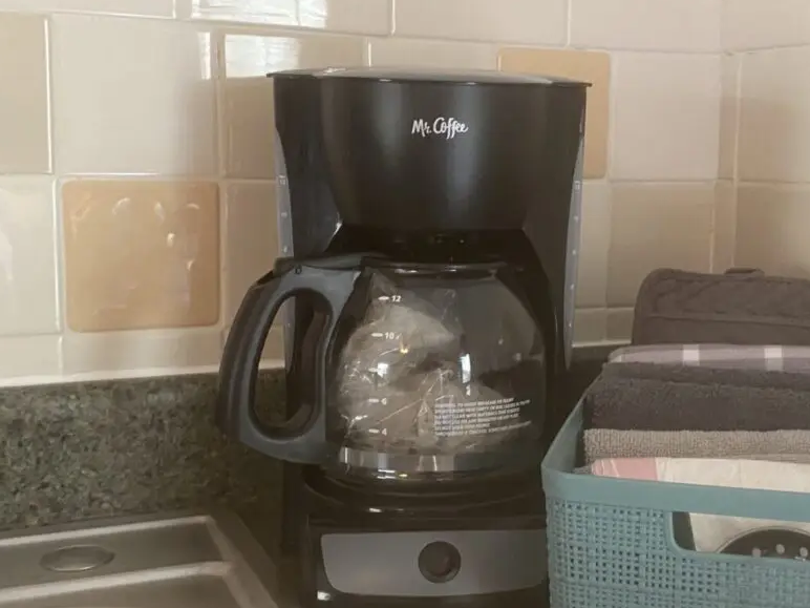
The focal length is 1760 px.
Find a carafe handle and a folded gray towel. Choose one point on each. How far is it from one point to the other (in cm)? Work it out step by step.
Carafe handle: at (252, 346), depth ≈ 96.0 cm
Folded gray towel: at (760, 413), depth ≈ 98.5 cm
Gap in the image plane ≈ 28.4 cm
Depth gap = 98.5 - 96.0 = 2.5 cm
Distance = √(gap in the image plane² + depth gap²) = √(28.4² + 2.5²) = 28.5 cm
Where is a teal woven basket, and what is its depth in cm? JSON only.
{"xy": [782, 600], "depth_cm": 90.1}
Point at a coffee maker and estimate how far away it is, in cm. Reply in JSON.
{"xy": [417, 332], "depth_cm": 101.6}
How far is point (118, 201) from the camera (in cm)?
113.6
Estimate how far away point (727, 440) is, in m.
0.963
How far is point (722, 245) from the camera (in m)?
1.359
